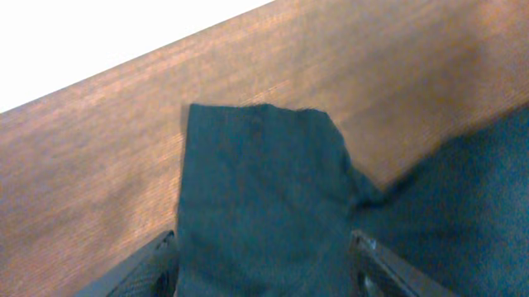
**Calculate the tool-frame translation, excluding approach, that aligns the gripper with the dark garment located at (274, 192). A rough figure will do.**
right by 0.01 meters; down by 0.05 meters

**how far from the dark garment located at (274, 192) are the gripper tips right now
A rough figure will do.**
0.12 meters

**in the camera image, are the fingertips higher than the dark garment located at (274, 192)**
no

